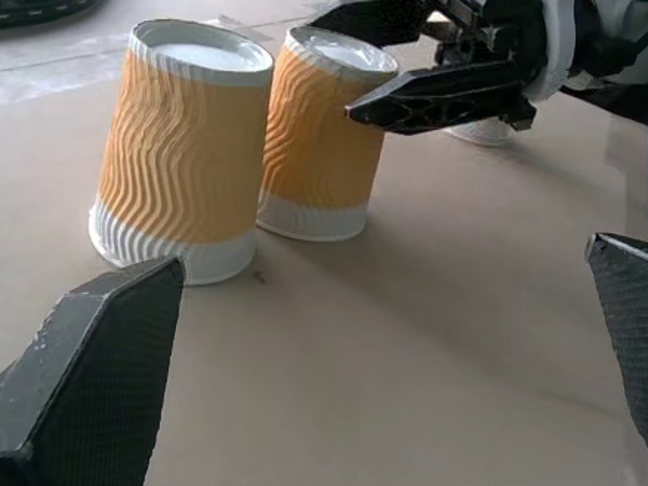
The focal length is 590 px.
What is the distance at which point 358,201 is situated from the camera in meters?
0.29

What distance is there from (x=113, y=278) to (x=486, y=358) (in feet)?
0.62

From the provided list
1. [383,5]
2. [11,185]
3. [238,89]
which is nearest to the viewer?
[238,89]

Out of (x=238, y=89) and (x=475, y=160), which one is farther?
(x=475, y=160)

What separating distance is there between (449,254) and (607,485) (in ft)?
0.43

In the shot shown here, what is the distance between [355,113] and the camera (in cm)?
25.2

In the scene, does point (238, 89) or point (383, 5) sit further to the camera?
point (383, 5)

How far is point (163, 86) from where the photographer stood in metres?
0.20

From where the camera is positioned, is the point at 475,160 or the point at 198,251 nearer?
the point at 198,251

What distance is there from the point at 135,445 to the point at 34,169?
0.22 meters

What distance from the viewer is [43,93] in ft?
1.06

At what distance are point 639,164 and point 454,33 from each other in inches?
12.89

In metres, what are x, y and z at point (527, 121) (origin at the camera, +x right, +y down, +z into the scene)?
(0.106, -0.064, 0.302)

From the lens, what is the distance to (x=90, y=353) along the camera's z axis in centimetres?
6.8

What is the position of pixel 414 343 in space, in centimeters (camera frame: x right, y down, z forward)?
(3.7, 4.0, 23.5)

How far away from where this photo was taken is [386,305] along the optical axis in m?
0.25

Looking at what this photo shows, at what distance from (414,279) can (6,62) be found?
0.887ft

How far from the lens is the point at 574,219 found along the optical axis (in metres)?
0.38

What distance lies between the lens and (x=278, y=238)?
0.908ft

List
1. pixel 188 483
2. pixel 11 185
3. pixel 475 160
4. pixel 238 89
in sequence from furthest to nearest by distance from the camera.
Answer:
1. pixel 475 160
2. pixel 11 185
3. pixel 238 89
4. pixel 188 483

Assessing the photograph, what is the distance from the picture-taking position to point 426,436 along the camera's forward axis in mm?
196

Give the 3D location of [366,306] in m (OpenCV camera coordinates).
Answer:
(0.018, 0.026, 0.245)

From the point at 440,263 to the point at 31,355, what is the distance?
0.24m
